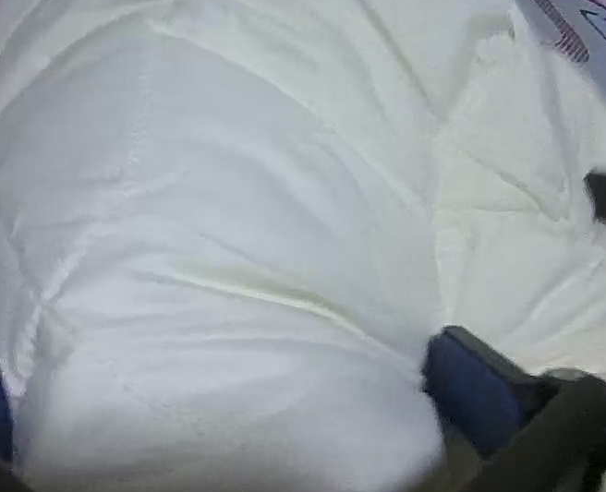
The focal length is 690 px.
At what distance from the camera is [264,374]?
0.359ft

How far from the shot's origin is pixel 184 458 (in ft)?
0.34

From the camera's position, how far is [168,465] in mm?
102

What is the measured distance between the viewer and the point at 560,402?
94 mm

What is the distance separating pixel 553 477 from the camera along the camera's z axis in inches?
2.91

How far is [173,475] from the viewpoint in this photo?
10.2 cm

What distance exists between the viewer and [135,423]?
0.10 m

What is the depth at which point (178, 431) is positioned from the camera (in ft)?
0.34
